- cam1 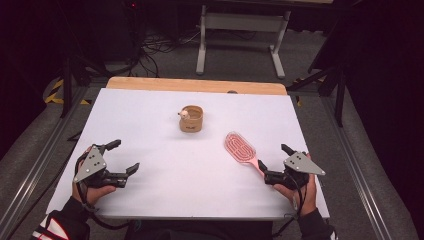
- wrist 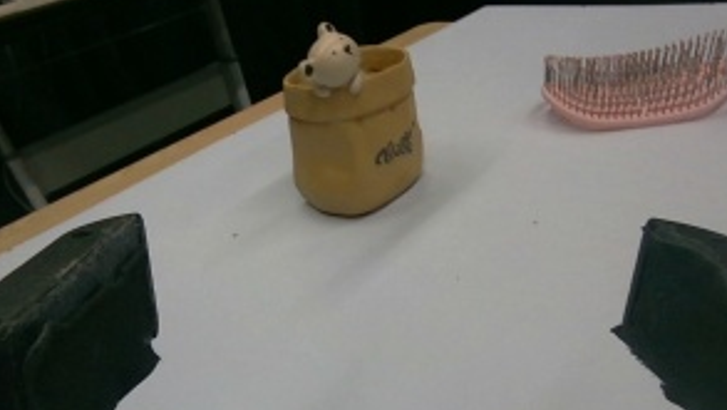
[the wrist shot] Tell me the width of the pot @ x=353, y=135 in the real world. Approximately 74 millimeters.
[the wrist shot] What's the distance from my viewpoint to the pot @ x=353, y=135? Somewhere near 296 millimeters.
